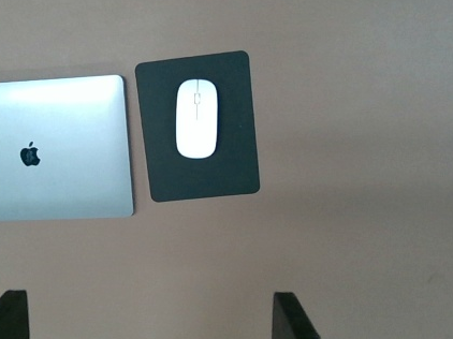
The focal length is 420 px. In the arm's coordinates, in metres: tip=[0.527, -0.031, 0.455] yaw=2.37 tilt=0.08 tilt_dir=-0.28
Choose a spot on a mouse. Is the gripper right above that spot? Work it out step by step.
Mouse: at (198, 94)
Where the gripper would land: (190, 159)
Offset right in the image ≈ 0.012 m
Offset up in the image ≈ 0.094 m
Image right, in the arm's axes = (cos(yaw), sin(yaw)) = (cos(2.37), sin(2.37)) = (-0.717, 0.697)
Image up, in the arm's axes = (-sin(yaw), cos(yaw)) = (-0.697, -0.717)
Move = offset right × image right + offset up × image up = 0.012 × (-0.717, 0.697) + 0.094 × (-0.697, -0.717) = (-0.074, -0.059) m
Target = tip + move = (0.527, -0.031) + (-0.074, -0.059) = (0.453, -0.090) m
Distance to move = √((-0.074)² + (-0.059)²) = 0.095 m
Lined up (within 0.02 m)? 0.095 ≥ 0.02, so no
